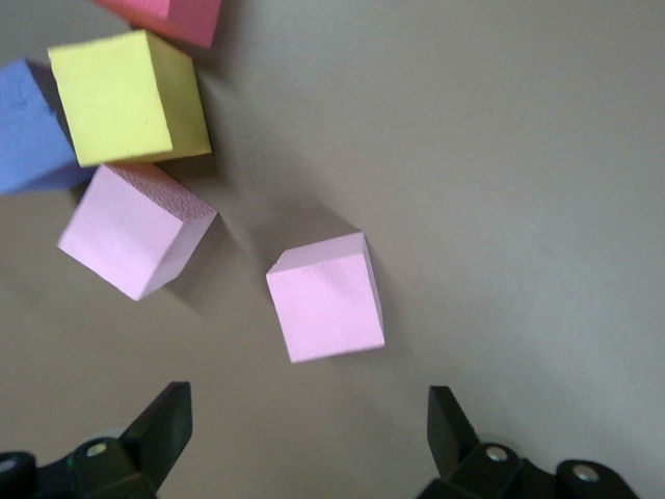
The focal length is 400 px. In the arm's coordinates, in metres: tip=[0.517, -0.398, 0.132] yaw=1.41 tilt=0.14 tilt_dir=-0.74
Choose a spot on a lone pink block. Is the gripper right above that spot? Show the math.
Lone pink block: pixel (325, 298)
Going straight down, the gripper lands at: (328, 331)
Offset right in the picture: about -0.001 m
Offset up in the picture: about 0.020 m
Picture right, in the arm's axes = (cos(yaw), sin(yaw)) = (cos(1.41), sin(1.41)) = (0.160, 0.987)
Picture up, in the arm's axes = (-sin(yaw), cos(yaw)) = (-0.987, 0.160)
Move = offset right * picture right + offset up * picture up = -0.001 * (0.160, 0.987) + 0.020 * (-0.987, 0.160) = (-0.020, 0.002) m
Goal = tip + move = (0.517, -0.398) + (-0.020, 0.002) = (0.497, -0.396) m
Length of the move = sqrt((-0.020)^2 + 0.002^2) = 0.02010 m
Lined up (within 0.02 m)? 0.02010 >= 0.02, so no
